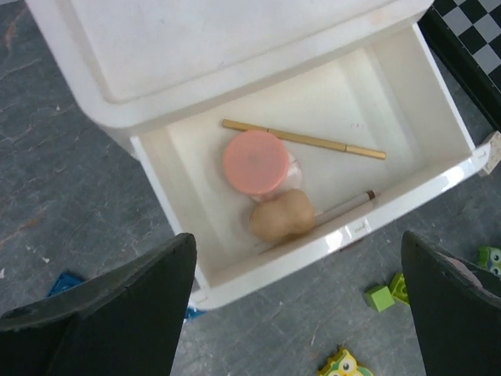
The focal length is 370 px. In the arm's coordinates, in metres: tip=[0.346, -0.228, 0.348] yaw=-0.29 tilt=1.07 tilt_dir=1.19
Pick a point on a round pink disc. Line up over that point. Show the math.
Round pink disc: pixel (254, 153)
Where the gripper would land: (266, 249)
Offset right in the picture ~ -0.012 m
Offset up in the picture ~ 0.078 m
Picture right, in the arm's axes = (cos(yaw), sin(yaw)) = (cos(-0.29), sin(-0.29)) = (0.958, -0.286)
Picture up, in the arm's axes = (-sin(yaw), cos(yaw)) = (0.286, 0.958)
Move = offset right * picture right + offset up * picture up = -0.012 * (0.958, -0.286) + 0.078 * (0.286, 0.958) = (0.011, 0.078) m
New position = tip + move = (0.346, -0.228) + (0.011, 0.078) = (0.357, -0.150) m
Distance to move = sqrt(0.011**2 + 0.078**2) = 0.079 m
Lined up before the move (within 0.02 m)? 0.079 >= 0.02, so no
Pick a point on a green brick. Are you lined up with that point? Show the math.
Green brick: pixel (379, 299)
Where the gripper would land: (266, 249)
Offset right in the picture ~ 0.156 m
Offset up in the picture ~ -0.061 m
Picture right, in the arm's axes = (cos(yaw), sin(yaw)) = (cos(-0.29), sin(-0.29)) = (0.958, -0.286)
Picture up, in the arm's axes = (-sin(yaw), cos(yaw)) = (0.286, 0.958)
Move = offset right * picture right + offset up * picture up = 0.156 * (0.958, -0.286) + (-0.061) * (0.286, 0.958) = (0.132, -0.103) m
New position = tip + move = (0.346, -0.228) + (0.132, -0.103) = (0.478, -0.331) m
Distance to move = sqrt(0.132**2 + (-0.103)**2) = 0.167 m
Lined up (within 0.02 m)? 0.167 >= 0.02, so no
